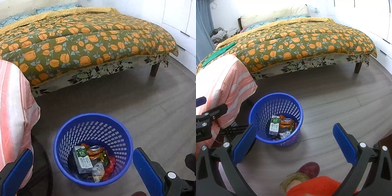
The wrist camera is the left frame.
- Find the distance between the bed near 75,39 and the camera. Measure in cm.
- The camera is 48.5 centimeters from the bed near 75,39.
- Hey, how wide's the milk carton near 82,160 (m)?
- My estimate is 0.058 meters.
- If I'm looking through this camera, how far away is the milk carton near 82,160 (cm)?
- Depth: 47.0 centimeters.
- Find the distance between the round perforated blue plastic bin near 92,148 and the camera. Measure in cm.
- It's about 55.4 centimeters away.
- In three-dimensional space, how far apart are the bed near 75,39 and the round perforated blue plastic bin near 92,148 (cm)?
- I get 50.9 centimeters.
